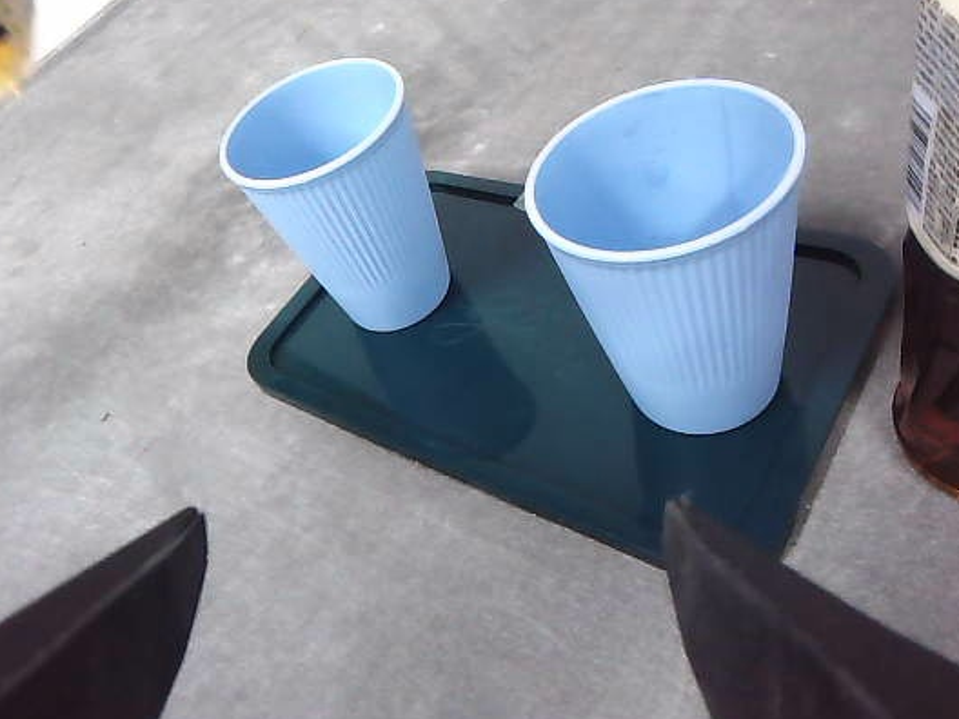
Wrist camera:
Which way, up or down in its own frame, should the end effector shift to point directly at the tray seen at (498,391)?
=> down
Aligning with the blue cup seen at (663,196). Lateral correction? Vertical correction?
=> 82mm right / 12mm up
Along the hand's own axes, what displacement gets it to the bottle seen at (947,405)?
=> 150mm right / 35mm down / 113mm forward
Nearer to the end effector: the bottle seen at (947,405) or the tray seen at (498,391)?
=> the bottle
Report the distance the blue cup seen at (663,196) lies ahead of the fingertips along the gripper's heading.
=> 188mm
